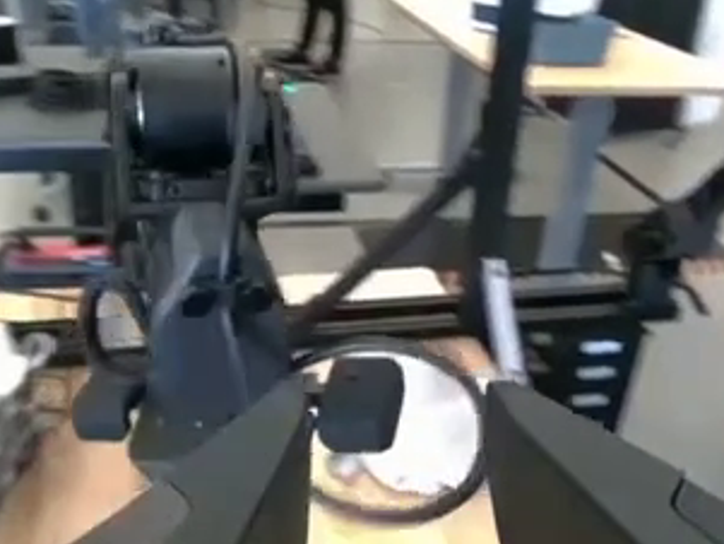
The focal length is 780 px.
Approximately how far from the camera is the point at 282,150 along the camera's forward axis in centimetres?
36.9

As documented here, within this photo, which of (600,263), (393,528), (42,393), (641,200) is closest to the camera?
(393,528)

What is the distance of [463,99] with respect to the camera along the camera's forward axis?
345.2 cm

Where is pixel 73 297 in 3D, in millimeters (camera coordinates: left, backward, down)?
(369, -977, 32)

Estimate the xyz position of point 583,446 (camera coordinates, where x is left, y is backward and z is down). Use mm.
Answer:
(-23, -84, 19)

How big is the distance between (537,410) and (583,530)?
2.2 centimetres

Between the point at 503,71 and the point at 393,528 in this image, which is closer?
the point at 393,528

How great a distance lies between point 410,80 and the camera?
16.389 feet

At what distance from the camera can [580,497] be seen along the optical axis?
75mm

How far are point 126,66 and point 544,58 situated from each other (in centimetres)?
209.3

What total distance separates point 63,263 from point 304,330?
4.146 ft

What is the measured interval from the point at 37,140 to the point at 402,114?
3.416 meters

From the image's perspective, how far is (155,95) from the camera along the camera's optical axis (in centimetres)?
34.3

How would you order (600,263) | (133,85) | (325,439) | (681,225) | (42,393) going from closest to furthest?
(133,85) → (325,439) → (42,393) → (681,225) → (600,263)

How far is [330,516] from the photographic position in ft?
2.252

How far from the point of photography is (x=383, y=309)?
970mm

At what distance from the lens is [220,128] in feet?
1.164

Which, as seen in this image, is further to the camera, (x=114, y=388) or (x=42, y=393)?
(x=42, y=393)

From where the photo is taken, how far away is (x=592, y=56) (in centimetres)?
228.3

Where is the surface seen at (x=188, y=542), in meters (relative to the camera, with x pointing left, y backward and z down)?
(0.014, -0.062, 0.022)

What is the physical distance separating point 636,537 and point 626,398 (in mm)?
1051

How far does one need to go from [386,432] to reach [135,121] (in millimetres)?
198

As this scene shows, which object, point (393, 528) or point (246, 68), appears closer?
point (246, 68)
